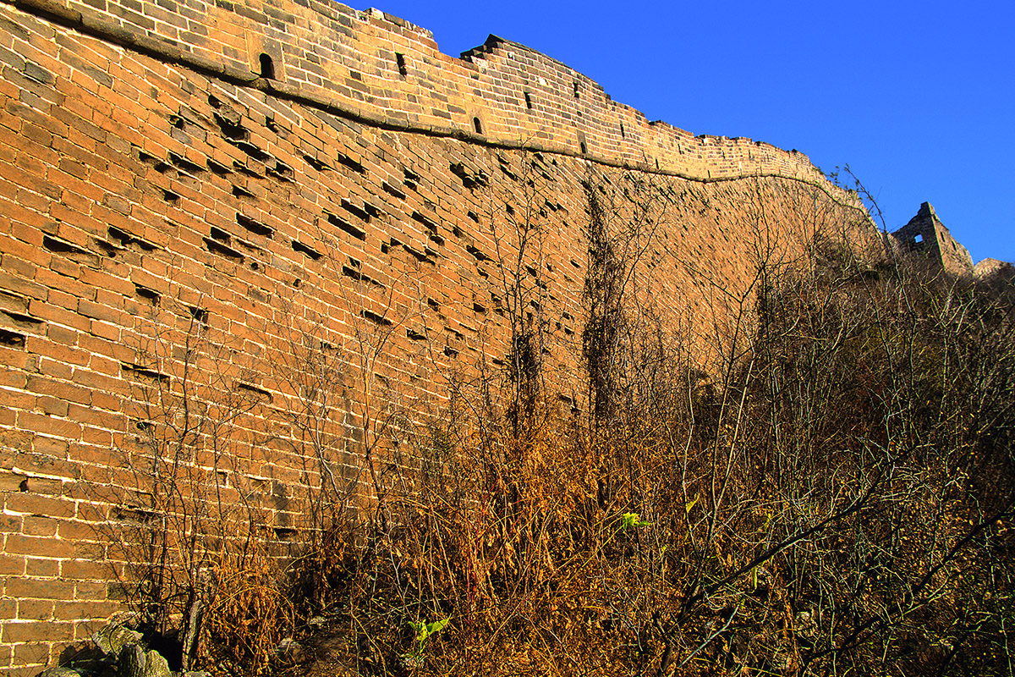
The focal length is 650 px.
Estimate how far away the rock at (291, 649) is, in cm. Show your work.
Edge pixels: (273, 652), (305, 652)
Actual size ≈ 17.6 cm
Size in pixels = 305 - 273 = 32 px
Depth = focal length × actual size / size in pixels = 650 × 17.6 / 32 = 357.5 cm
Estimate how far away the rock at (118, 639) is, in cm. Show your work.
Edge pixels: (104, 654), (142, 633)
Actual size ≈ 20.6 cm
Size in pixels = √((142 - 104)² + (654 - 633)²) = 43 px
Depth = focal length × actual size / size in pixels = 650 × 20.6 / 43 = 311.4 cm
